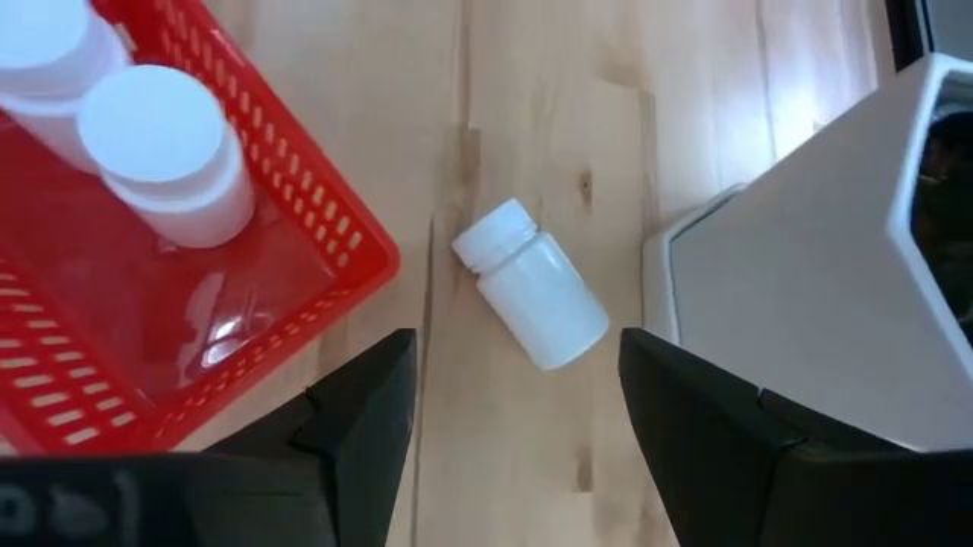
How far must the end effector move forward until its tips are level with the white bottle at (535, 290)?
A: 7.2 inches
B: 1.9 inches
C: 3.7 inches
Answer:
C
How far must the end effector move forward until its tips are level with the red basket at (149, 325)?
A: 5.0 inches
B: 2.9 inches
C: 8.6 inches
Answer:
B
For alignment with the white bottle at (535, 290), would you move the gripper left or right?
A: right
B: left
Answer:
A
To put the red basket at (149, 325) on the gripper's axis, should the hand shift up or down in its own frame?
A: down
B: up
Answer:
A
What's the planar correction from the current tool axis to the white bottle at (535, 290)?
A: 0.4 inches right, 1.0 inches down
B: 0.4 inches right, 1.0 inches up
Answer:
A
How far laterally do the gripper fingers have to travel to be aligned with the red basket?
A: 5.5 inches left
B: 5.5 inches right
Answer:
A
